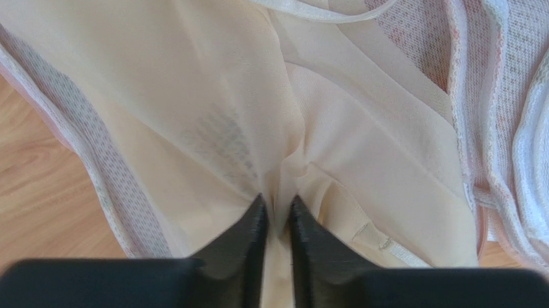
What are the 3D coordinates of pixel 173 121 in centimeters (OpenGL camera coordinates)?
(-4.5, 1.5, -14.7)

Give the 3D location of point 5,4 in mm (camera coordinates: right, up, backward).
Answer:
(-113, 63, -140)

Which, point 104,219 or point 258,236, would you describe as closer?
point 258,236

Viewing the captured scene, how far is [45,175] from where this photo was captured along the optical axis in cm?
17.0

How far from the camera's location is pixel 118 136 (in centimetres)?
15.3

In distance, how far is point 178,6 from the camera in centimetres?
13.4

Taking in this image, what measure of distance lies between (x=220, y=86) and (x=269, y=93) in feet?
0.07

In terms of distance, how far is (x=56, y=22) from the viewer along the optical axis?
13.9cm

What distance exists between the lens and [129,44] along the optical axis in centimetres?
14.0

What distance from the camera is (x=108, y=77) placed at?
0.14m

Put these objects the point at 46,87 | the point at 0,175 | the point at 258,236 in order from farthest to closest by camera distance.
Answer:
1. the point at 0,175
2. the point at 46,87
3. the point at 258,236

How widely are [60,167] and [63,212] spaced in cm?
2.6

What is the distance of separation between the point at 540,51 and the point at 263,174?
12.8 cm

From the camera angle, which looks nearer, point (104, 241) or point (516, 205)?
point (516, 205)

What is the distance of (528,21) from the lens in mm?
133

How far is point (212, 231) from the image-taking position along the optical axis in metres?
0.17

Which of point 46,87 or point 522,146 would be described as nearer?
point 522,146

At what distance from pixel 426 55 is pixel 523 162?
5.9cm

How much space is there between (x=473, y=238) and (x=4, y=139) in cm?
23.2

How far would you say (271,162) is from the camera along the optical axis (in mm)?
140

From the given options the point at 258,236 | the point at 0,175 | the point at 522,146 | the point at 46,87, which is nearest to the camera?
the point at 258,236

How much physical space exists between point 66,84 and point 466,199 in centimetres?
18.6

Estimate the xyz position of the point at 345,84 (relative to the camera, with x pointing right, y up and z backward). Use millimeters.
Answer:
(30, 29, -139)
